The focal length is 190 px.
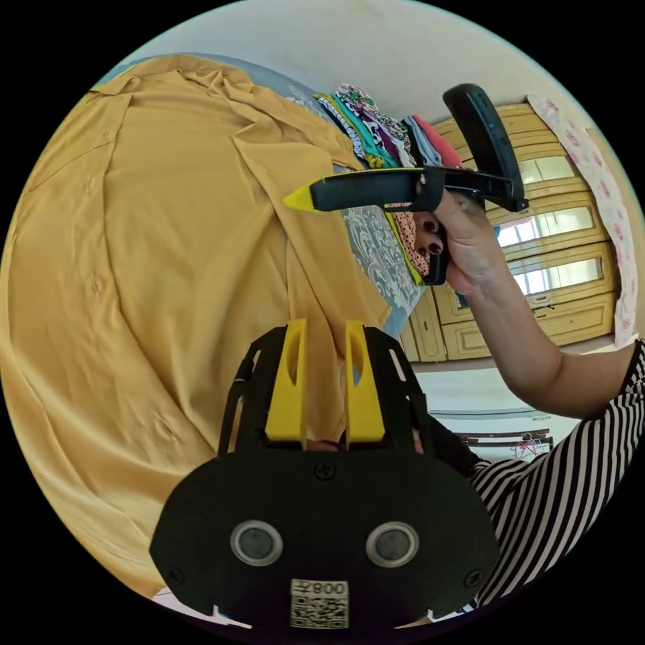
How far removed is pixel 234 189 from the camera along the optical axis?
172 mm

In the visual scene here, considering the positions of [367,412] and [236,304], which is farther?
[236,304]

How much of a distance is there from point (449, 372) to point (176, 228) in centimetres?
208.4

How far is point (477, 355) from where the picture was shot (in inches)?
56.77

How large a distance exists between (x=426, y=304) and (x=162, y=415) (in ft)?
6.09

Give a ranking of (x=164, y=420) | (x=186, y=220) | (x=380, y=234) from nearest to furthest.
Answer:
(x=164, y=420), (x=186, y=220), (x=380, y=234)

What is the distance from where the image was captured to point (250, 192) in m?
0.19

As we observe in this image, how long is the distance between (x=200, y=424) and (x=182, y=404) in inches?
0.82

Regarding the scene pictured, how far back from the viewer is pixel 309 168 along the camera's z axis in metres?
0.26

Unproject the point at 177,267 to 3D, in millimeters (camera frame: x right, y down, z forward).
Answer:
(-127, -54, 130)

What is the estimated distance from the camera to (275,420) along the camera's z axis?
0.07 meters

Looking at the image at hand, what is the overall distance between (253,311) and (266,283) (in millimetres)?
35

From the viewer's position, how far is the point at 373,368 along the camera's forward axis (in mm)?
87

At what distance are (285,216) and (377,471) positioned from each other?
252 millimetres

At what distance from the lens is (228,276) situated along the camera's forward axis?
0.16m

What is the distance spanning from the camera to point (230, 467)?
4.6 cm

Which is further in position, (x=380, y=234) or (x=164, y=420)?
(x=380, y=234)

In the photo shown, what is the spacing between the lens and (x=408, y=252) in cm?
56.0

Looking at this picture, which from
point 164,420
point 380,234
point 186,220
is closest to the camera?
point 164,420

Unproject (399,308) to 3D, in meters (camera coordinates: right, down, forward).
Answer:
(0.186, -0.052, 0.442)

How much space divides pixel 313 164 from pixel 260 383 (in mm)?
375

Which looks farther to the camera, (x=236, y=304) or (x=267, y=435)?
(x=236, y=304)

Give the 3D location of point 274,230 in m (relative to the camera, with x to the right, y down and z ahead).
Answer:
(-0.060, -0.120, 0.206)
